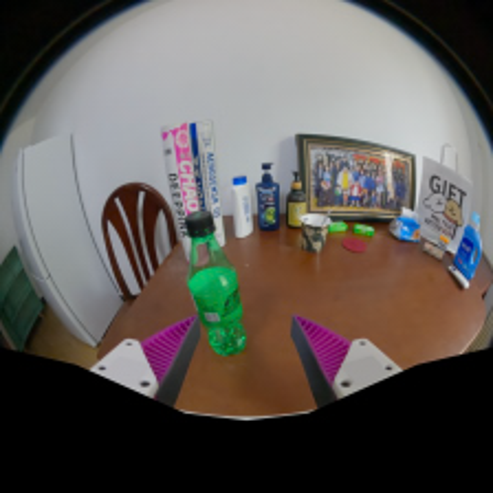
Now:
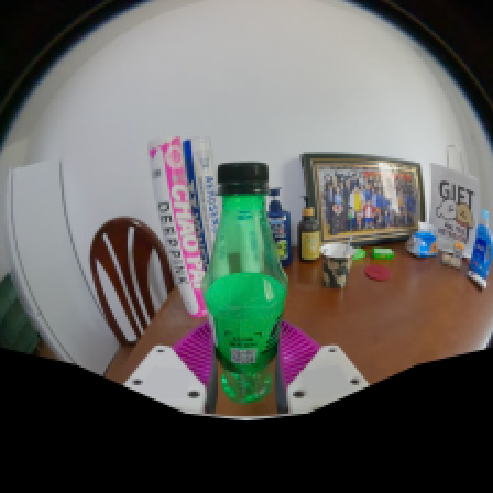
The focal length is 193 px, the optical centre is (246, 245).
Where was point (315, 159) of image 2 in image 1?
[309, 139]
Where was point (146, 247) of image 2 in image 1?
[154, 208]
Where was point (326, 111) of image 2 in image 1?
[325, 96]
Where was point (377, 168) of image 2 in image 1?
[368, 153]
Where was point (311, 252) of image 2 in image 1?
[296, 219]
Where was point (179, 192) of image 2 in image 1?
[185, 166]
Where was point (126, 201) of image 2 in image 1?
[137, 168]
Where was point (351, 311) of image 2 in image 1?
[319, 272]
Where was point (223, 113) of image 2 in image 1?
[228, 93]
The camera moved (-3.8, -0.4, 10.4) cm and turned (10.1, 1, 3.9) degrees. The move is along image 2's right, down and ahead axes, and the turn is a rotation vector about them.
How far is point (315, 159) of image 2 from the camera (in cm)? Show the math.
Match in image 1: (309, 139)
Lens distortion: too large to triangulate
Depth by eye: about 59.4 cm
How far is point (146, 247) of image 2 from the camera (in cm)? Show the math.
Match in image 1: (154, 208)
Lens distortion: too large to triangulate
Depth by eye: about 65.3 cm
